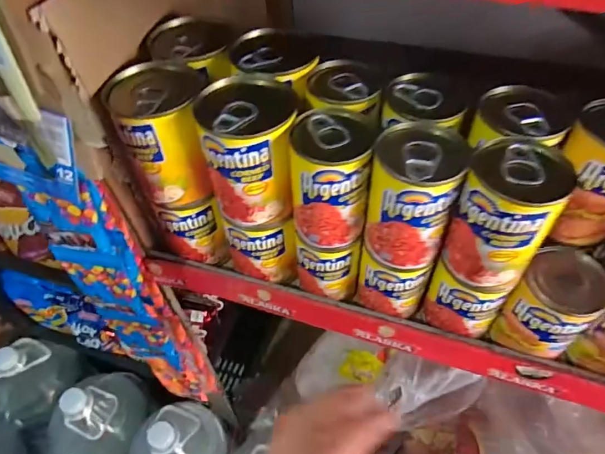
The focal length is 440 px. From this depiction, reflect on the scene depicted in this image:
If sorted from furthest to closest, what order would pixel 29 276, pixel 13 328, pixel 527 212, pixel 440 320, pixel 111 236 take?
pixel 13 328, pixel 29 276, pixel 440 320, pixel 111 236, pixel 527 212

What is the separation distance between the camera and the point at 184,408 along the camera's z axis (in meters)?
0.769

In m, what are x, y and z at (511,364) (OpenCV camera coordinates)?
(0.153, 0.101, 0.326)

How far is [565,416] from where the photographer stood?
2.017 ft

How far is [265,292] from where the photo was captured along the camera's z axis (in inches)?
15.02

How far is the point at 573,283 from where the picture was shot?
0.303 metres

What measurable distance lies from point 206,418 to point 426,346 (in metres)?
0.554

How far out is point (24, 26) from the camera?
24.6cm

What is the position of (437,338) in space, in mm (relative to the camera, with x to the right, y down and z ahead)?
(105, 87, 345)

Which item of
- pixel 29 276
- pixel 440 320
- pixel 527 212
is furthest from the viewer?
pixel 29 276

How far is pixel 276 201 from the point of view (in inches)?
12.29

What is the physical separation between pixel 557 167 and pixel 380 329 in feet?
0.591

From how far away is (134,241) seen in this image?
1.230ft

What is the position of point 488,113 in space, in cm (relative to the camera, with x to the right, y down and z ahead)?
(11.7, -7.2, 27.8)

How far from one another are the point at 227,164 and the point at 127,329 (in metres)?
0.226

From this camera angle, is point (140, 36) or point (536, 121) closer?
point (536, 121)

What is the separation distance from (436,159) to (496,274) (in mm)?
86

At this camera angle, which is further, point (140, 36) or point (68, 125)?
point (140, 36)

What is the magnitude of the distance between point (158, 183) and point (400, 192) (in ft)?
0.577

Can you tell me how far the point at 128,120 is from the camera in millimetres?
280

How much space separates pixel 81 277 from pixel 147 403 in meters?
0.607

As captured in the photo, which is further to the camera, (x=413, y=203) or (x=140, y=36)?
(x=140, y=36)

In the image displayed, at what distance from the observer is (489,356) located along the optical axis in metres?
0.332
